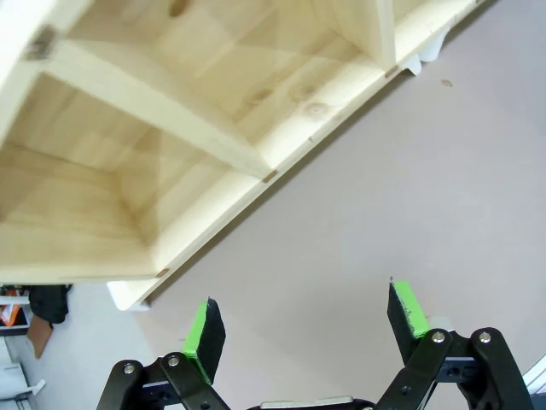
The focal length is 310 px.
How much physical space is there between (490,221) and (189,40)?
42.3cm

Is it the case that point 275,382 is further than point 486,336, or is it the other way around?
point 275,382

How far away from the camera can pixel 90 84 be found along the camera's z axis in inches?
5.13

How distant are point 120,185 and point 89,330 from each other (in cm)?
174.9

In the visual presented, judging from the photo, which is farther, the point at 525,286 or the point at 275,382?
the point at 275,382

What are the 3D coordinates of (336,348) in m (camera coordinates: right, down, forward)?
(0.079, 0.171, 0.350)

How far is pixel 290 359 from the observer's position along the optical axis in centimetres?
36.9

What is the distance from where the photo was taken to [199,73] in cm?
38.0

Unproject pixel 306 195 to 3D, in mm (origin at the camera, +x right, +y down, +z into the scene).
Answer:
(43, -18, 388)

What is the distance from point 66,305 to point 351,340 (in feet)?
6.995

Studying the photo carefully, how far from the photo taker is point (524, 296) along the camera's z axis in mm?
271

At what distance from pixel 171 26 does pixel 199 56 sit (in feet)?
0.215

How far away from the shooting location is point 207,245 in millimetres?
432

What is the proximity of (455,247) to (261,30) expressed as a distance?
1.190 ft

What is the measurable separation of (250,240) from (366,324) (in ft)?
0.603

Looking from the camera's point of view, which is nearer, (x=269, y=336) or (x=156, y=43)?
(x=156, y=43)

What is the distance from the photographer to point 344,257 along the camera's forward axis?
14.25 inches

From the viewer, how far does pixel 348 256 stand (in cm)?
36.0

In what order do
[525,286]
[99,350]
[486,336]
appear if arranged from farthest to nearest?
[99,350]
[525,286]
[486,336]

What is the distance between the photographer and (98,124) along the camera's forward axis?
346 mm

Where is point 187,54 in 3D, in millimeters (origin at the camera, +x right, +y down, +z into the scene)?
(-108, -196, 348)

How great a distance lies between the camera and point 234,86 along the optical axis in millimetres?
365

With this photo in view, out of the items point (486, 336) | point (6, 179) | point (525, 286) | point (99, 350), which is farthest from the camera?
point (99, 350)
